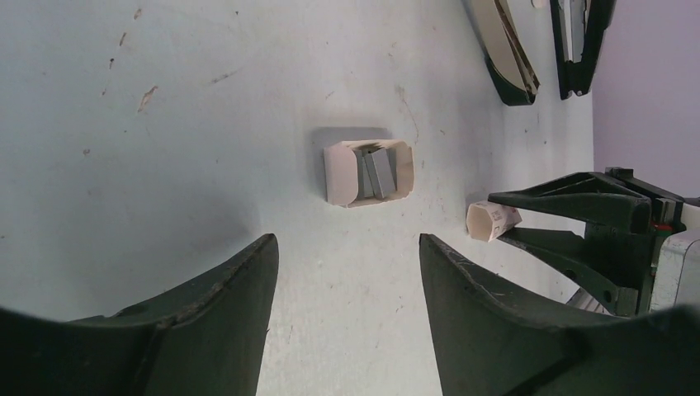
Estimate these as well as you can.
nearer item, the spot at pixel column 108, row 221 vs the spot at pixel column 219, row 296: the spot at pixel column 219, row 296
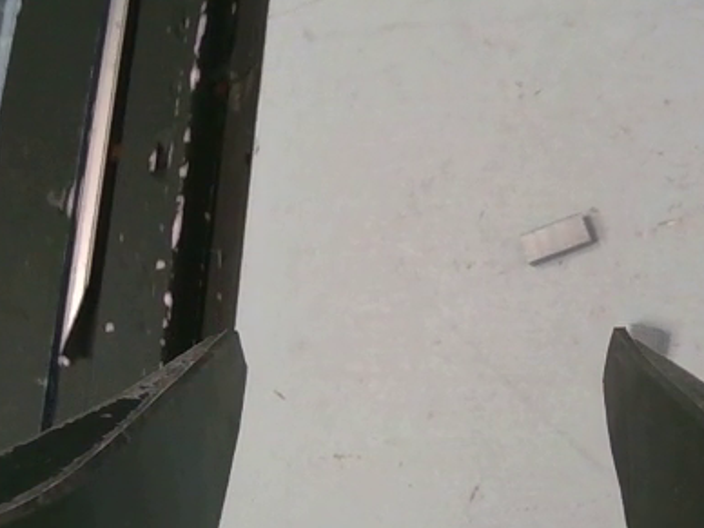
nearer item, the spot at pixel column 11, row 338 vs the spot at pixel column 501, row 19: the spot at pixel column 501, row 19
